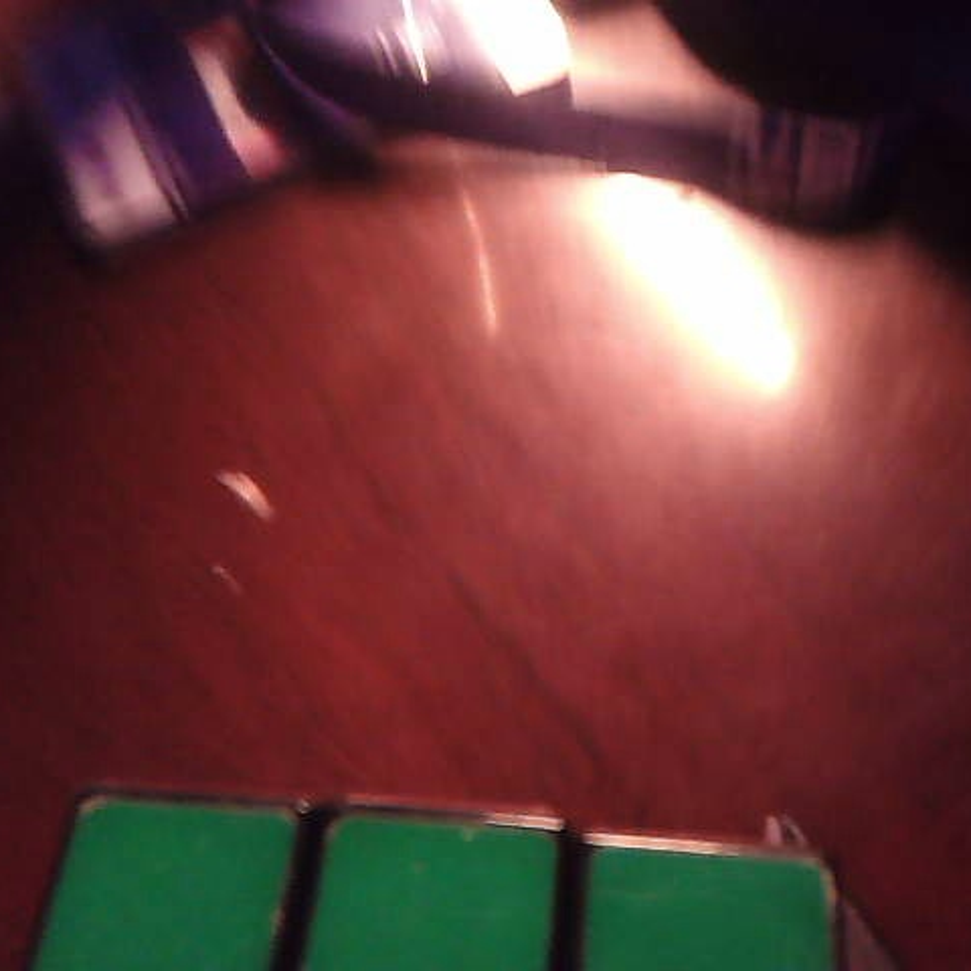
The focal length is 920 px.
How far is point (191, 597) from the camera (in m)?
0.149
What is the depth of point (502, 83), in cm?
18.5
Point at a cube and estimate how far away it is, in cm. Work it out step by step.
Location: (439, 891)
Opposite edges: (317, 888), (556, 903)
Span in the image = √((556 − 317)² + (903 − 888)²) = 239 px
True span ≈ 1.7 cm
Distance from the camera = focal length × true span ÷ span in the image = 920 × 1.7 ÷ 239 = 6.5 cm
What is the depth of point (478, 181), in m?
0.181
